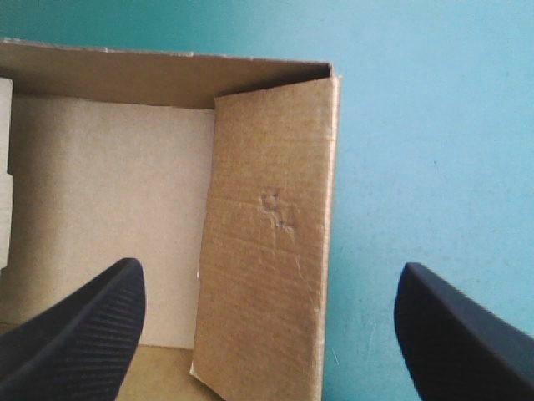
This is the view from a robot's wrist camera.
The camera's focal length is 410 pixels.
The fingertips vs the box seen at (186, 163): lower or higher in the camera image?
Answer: lower
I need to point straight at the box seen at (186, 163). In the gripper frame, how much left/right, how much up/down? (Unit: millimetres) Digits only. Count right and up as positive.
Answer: -63, -26
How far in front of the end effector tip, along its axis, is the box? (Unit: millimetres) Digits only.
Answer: 199
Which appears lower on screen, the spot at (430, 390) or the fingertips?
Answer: the spot at (430, 390)
